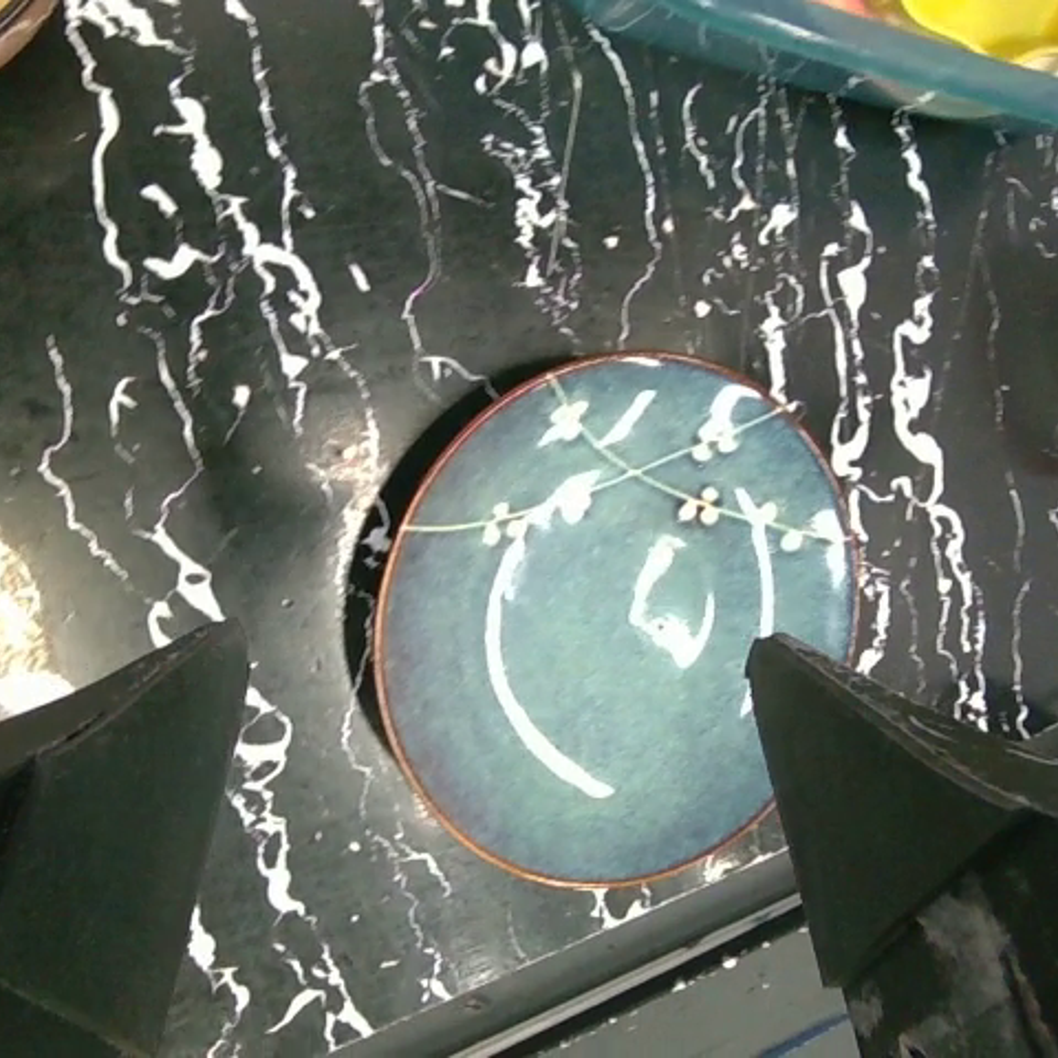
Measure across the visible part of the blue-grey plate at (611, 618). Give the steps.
Actual size ≈ 20.7 cm
Edge pixels: (482, 856), (737, 380)
Apparent size = √((737 − 482)² + (856 − 380)²) = 540 px
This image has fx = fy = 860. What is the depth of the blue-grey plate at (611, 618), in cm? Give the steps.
Distance = focal length × actual size ÷ apparent size = 860 × 20.7 ÷ 540 = 33.0 cm
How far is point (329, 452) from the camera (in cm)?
31.0
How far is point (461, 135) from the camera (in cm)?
31.3
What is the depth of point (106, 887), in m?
0.098
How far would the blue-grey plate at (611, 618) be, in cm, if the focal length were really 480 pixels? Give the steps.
Distance = focal length × actual size ÷ apparent size = 480 × 20.7 ÷ 540 = 18.4 cm
